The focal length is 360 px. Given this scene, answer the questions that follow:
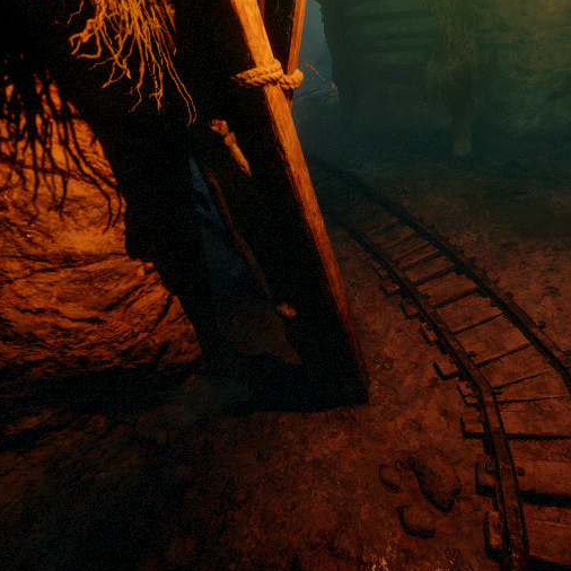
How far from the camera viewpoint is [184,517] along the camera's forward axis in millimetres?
3299

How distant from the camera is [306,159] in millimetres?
7287

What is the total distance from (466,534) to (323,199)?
4642mm

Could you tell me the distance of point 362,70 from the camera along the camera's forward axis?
6.89 meters

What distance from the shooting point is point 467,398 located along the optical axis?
125 inches

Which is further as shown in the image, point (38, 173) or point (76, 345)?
point (76, 345)

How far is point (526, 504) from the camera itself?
2.72 meters

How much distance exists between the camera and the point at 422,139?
6.73m

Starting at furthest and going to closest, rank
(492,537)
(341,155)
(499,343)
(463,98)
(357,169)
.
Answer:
(341,155)
(357,169)
(463,98)
(499,343)
(492,537)

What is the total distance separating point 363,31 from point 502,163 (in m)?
3.47

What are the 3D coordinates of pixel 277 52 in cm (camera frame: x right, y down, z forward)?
(-4, -109, 161)

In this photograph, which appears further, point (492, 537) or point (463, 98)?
point (463, 98)

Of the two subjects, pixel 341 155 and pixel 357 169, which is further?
pixel 341 155

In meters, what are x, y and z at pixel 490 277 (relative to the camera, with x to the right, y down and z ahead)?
(2.31, -0.11, 3.96)

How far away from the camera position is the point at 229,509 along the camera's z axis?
10.6 feet

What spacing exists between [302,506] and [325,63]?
44.2 feet

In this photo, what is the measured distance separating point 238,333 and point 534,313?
3325 mm

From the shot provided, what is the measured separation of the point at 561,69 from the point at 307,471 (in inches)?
243

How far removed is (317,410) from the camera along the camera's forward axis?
368 centimetres

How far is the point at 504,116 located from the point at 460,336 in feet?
14.4

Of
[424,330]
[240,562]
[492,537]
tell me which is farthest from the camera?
[424,330]

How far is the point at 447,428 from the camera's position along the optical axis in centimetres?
318

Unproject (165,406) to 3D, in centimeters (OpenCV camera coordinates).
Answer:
(-116, 116, 366)
